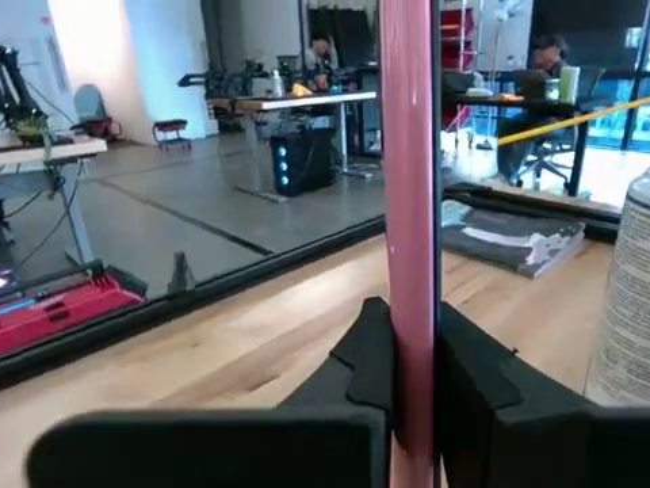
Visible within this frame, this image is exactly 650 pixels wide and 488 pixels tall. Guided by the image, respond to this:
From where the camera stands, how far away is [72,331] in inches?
15.23

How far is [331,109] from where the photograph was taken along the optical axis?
4148 millimetres

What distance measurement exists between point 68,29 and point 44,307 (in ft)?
16.704

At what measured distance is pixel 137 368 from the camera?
0.367 metres

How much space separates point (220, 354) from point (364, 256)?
23.0 cm

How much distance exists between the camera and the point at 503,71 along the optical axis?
4.490 meters

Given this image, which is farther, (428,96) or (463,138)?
(463,138)

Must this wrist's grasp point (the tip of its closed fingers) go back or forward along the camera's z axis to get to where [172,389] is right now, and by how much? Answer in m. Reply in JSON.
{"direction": "forward", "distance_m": 0.230}

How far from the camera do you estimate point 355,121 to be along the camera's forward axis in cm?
482.4

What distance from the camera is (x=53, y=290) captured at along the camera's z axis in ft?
4.977

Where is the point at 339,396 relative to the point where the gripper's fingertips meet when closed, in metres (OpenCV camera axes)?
(-0.020, 0.001, -0.046)

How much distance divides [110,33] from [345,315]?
239.09 inches

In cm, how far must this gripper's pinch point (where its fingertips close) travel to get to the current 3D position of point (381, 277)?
38.2

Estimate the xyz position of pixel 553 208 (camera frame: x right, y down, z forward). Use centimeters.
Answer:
(34.7, -5.5, 63.4)

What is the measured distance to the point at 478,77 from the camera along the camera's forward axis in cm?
355.0

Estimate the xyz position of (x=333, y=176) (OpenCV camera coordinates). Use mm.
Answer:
(97, -649, 4278)

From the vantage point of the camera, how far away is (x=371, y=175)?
14.712ft

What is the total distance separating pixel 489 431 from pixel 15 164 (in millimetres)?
2596

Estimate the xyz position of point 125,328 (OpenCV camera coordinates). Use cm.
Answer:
(-17.5, 7.5, 40.6)

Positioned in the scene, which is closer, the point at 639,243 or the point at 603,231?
the point at 639,243

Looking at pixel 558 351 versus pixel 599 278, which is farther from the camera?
pixel 599 278

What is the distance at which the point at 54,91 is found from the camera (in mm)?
5117

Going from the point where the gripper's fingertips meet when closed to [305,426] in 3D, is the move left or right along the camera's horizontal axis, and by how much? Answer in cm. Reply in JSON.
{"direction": "left", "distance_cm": 2.3}

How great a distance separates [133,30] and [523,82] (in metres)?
4.499

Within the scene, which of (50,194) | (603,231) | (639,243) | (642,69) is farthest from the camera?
(642,69)

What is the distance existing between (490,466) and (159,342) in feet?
1.247

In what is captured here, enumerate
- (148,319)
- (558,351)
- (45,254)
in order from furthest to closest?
(45,254)
(148,319)
(558,351)
